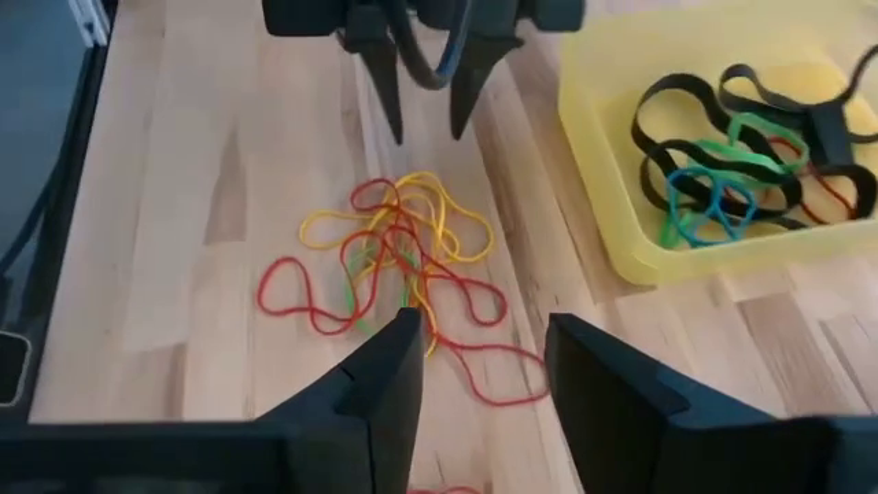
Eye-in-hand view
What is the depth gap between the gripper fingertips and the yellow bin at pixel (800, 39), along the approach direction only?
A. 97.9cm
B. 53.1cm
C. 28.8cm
C. 28.8cm
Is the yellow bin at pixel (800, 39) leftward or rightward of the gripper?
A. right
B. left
A. right
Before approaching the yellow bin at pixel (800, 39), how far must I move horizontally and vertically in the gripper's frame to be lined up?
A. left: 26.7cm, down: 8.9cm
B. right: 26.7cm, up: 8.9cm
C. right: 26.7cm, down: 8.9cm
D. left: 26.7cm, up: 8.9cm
B. right: 26.7cm, up: 8.9cm
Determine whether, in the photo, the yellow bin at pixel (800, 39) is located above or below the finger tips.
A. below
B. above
B. above
